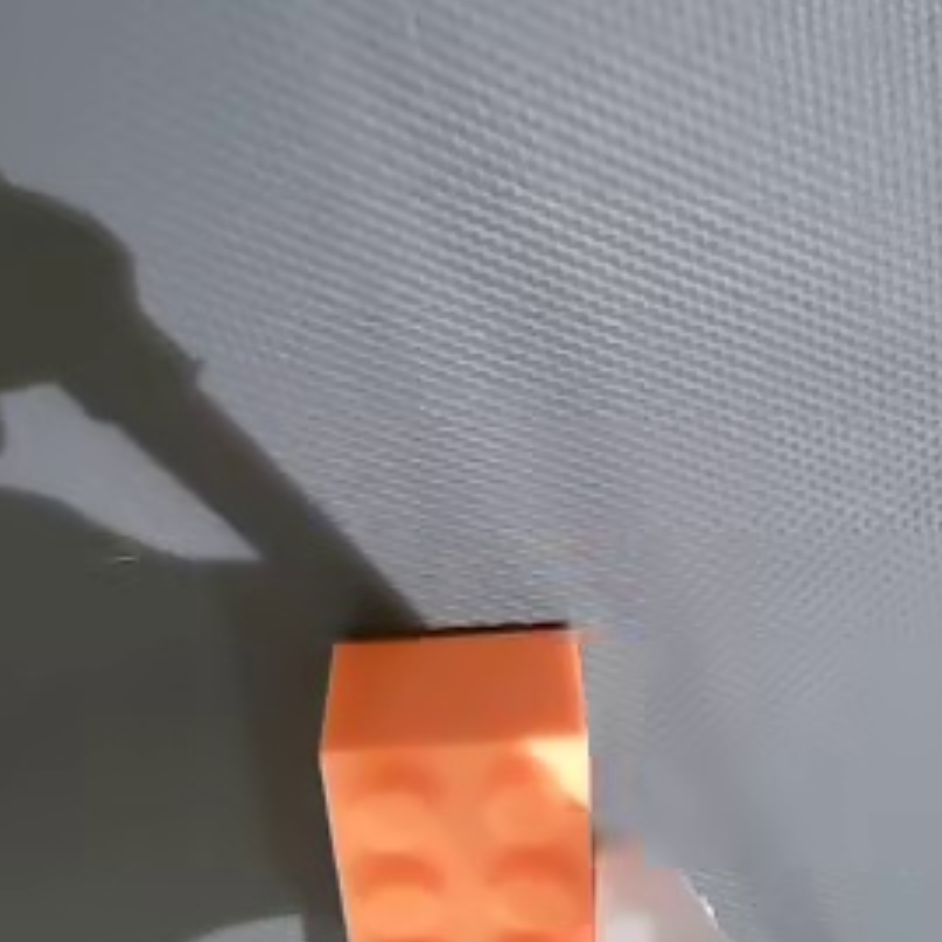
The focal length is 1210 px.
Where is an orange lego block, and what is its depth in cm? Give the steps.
Location: (456, 775)
Opposite edges: (340, 870), (588, 853)
Apparent size = √((588 − 340)² + (870 − 853)²) = 249 px
Physical size ≈ 2.0 cm
Depth = focal length × physical size ÷ apparent size = 1210 × 2.0 ÷ 249 = 9.7 cm
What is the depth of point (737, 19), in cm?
8.3
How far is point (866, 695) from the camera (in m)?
0.109
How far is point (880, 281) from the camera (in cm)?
9.2
